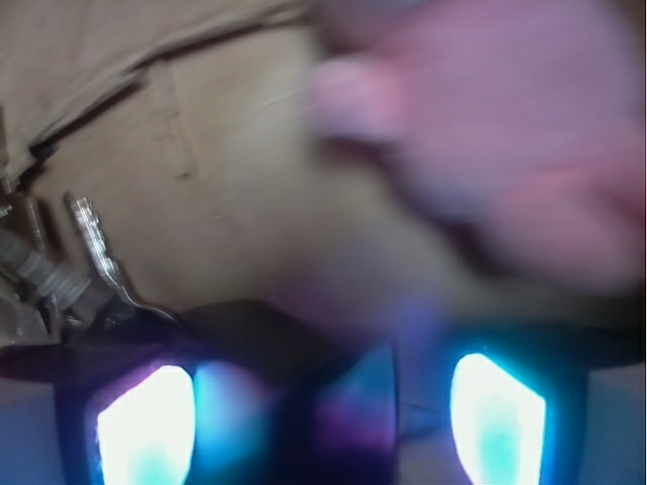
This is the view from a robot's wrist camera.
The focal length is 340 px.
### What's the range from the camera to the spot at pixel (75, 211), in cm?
about 7.3 cm

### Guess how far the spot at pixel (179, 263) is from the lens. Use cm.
about 7.2 cm

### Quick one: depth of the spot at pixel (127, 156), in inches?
about 2.8 in

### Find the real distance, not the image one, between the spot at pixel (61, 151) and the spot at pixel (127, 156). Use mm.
about 17 mm

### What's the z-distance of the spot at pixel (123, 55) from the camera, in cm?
about 6.9 cm

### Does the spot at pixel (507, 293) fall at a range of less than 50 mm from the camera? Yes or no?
no

